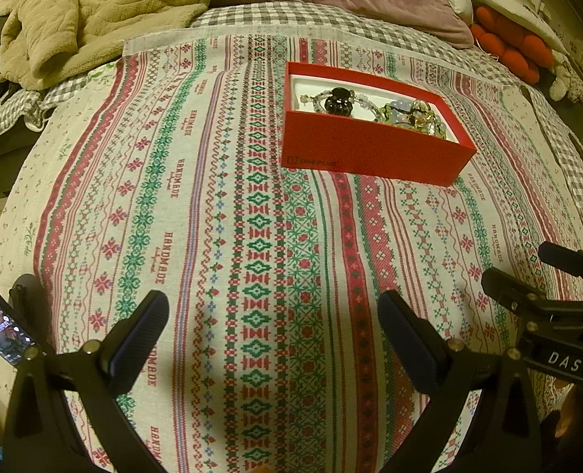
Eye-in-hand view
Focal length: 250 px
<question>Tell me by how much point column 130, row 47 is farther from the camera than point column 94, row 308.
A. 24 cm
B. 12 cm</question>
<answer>B</answer>
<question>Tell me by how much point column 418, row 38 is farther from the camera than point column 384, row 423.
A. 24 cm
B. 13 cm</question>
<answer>A</answer>
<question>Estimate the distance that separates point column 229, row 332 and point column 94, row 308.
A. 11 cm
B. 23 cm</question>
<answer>A</answer>
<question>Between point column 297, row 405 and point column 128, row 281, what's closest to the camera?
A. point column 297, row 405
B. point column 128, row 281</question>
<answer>A</answer>
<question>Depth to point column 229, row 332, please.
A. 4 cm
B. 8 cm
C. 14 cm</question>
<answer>C</answer>
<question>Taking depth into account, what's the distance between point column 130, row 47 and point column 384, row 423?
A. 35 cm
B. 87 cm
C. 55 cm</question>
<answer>C</answer>
